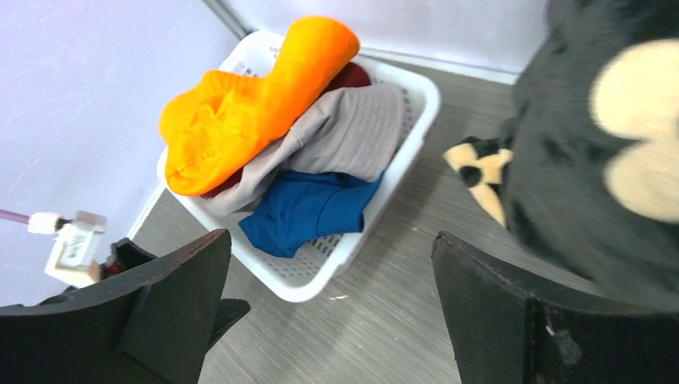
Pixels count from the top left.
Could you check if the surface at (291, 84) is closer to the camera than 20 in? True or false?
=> true
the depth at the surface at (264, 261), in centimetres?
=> 37.6
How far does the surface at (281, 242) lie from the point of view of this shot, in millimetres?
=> 347
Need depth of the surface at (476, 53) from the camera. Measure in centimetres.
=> 43.9
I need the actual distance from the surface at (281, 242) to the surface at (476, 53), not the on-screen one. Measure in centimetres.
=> 34.0
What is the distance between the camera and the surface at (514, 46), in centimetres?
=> 39.7
